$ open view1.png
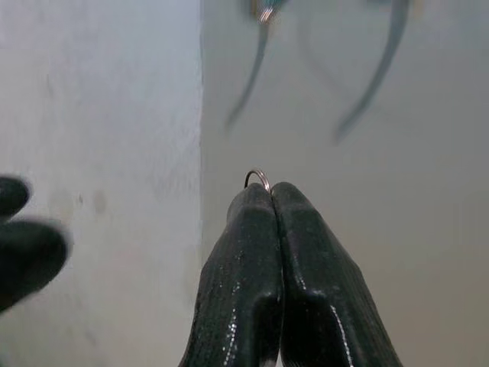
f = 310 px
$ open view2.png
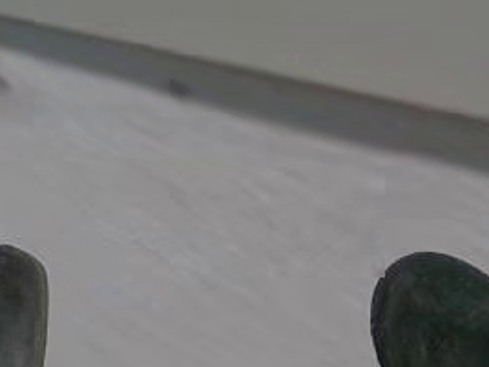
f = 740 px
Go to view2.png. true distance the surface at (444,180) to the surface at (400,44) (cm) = 2.9
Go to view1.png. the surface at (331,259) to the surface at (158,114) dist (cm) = 17.1
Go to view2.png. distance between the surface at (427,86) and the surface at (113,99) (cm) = 7.1
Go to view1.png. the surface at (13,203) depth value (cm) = 14.1
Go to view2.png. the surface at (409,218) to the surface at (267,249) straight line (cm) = 3.3
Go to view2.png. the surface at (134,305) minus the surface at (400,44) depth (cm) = 4.1
